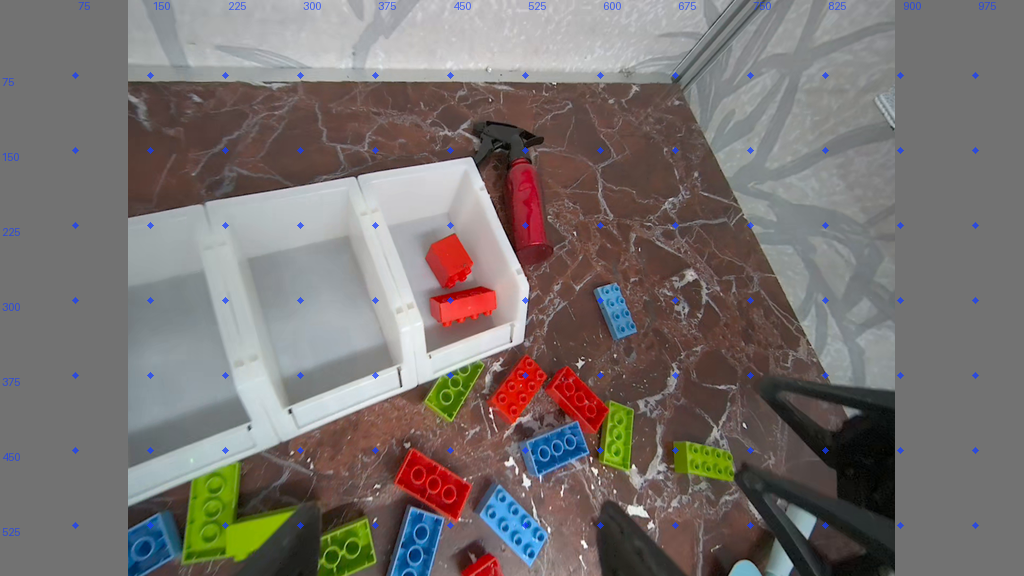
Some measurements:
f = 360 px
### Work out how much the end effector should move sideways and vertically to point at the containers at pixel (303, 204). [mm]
131 to the left; 31 up

